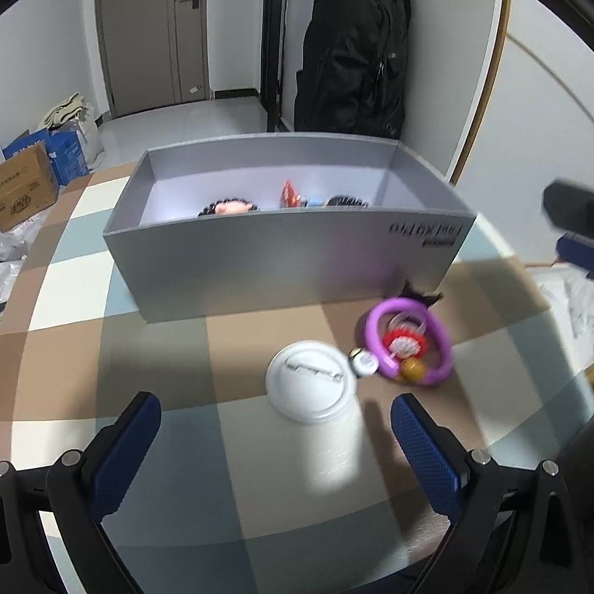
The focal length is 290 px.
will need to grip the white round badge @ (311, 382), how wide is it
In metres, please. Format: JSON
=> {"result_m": 0.042}
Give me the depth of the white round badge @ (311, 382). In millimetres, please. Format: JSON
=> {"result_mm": 132}
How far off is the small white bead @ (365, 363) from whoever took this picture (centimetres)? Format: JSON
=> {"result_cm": 12.9}
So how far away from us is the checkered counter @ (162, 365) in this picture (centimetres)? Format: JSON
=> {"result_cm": 13.6}
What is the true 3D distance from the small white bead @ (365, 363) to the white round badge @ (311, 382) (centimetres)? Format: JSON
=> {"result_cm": 2.7}
